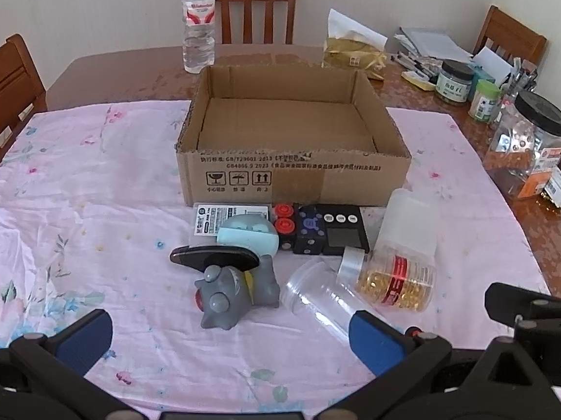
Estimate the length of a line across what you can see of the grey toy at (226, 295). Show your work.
Actual span ≈ 6.9 cm
Endpoints: (197, 301), (278, 286)
Apparent span = √((278 - 197)² + (301 - 286)²) = 82 px
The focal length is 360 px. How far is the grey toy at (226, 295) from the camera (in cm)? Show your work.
Depth = focal length × actual span / apparent span = 360 × 6.9 / 82 = 30.3 cm
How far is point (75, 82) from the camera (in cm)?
66.8
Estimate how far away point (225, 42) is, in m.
1.282
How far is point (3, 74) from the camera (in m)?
0.571
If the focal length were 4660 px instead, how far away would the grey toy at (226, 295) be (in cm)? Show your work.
Depth = focal length × actual span / apparent span = 4660 × 6.9 / 82 = 392.1 cm
